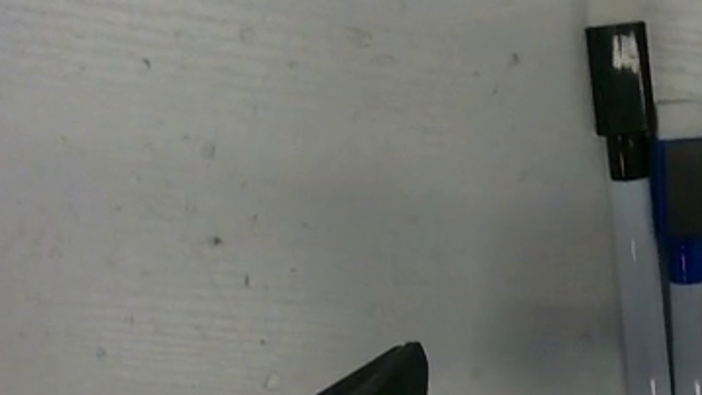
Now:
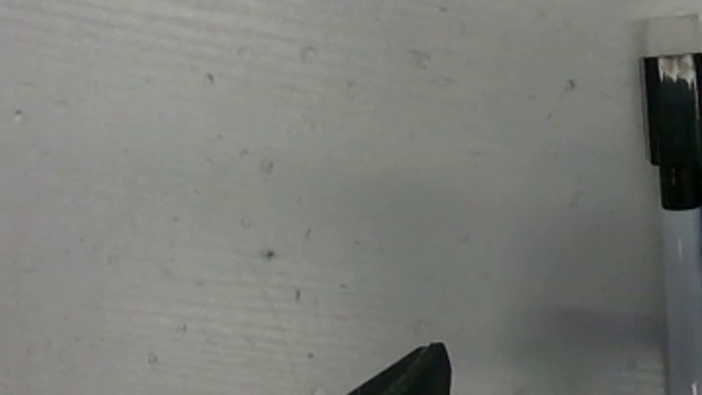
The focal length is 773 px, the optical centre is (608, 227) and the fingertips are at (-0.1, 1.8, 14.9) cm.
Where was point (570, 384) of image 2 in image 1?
[527, 361]
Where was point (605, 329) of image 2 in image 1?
[559, 304]
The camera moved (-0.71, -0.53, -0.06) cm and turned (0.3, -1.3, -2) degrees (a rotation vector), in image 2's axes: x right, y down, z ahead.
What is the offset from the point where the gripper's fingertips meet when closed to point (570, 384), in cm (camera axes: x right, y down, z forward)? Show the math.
In image 1: (527, 361)
Lens distortion: small
Corrected for the turn = (527, 361) rotated by (-0.3, 1.3, 2) degrees = (540, 362)
Parallax in x = 540 - 570 = -30 px
Pixels from centre = 540 - 608 = -68 px
Depth = (focal length * move right - pixels from centre * move ahead) / parallax = (773 * (-0.71) - (-68) * (-0.06)) / (-30) = (-548.83 - 4.08) / (-30) = -552.91 / (-30) = 18.4 cm
Right of the camera = (x - centre x) * depth / focal length = (570 - 608) * 18.4 / 773 = -0.9 cm
Down from the camera = (y - centre y) * depth / focal length = (384 - 227) * 18.4 / 773 = 3.7 cm
Offset = (right, down, depth) - fingertips = (-0.9, 3.7, 18.4) - (-0.1, 1.8, 14.9) = (-0.8, 1.9, 3.5) cm
Between the fingers? no
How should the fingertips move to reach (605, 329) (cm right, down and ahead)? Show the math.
In image 1: (559, 304)
Lens distortion: small
Corrected for the turn = (559, 304) rotated by (-0.3, 1.3, 2) degrees = (574, 307)
Parallax in x = 574 - 605 = -31 px
Pixels from centre = 574 - 608 = -34 px
Depth = (focal length * move right - pixels from centre * move ahead) / parallax = (773 * (-0.71) - (-34) * (-0.06)) / (-31) = (-548.83 - 2.04) / (-31) = -550.87 / (-31) = 17.8 cm
Right of the camera = (x - centre x) * depth / focal length = (605 - 608) * 17.8 / 773 = -0.1 cm
Down from the camera = (y - centre y) * depth / focal length = (329 - 227) * 17.8 / 773 = 2.3 cm
Offset = (right, down, depth) - fingertips = (-0.1, 2.3, 17.8) - (-0.1, 1.8, 14.9) = (0.0, 0.5, 2.9) cm
Between the fingers? no
